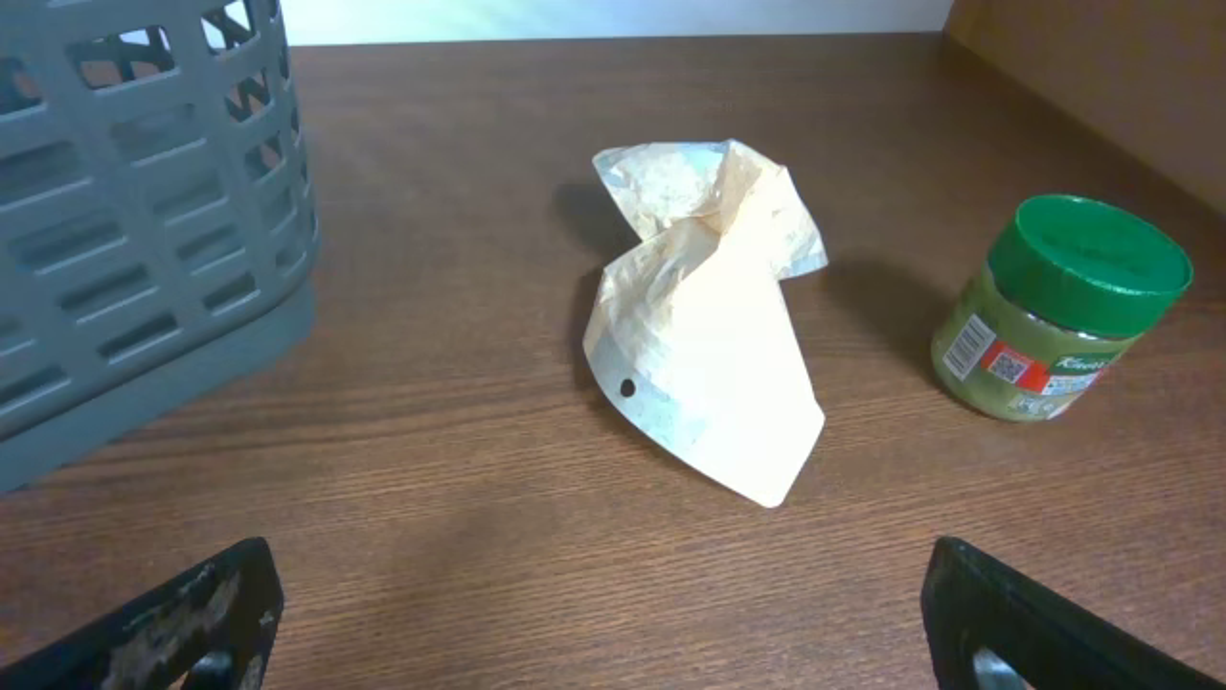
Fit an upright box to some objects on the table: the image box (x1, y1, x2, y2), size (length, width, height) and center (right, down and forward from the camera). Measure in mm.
1. crumpled white paper: [584, 140, 828, 508], [154, 121, 80], [37, -25, 282] mm

